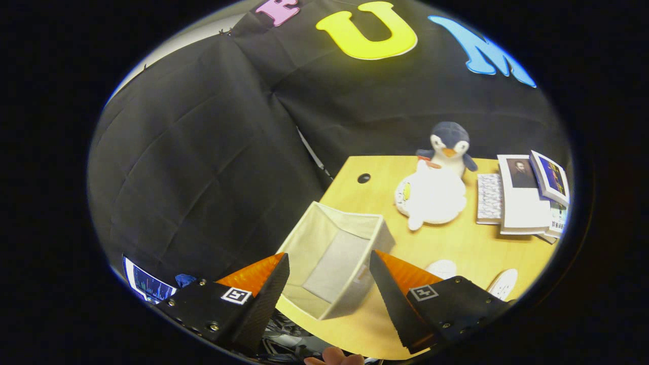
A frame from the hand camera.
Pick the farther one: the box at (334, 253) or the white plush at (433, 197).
the box
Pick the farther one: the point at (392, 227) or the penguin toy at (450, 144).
the point at (392, 227)
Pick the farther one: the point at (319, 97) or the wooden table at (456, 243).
the point at (319, 97)
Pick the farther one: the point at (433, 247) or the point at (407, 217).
the point at (407, 217)
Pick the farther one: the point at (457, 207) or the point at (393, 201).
the point at (393, 201)
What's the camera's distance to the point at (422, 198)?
0.346 meters
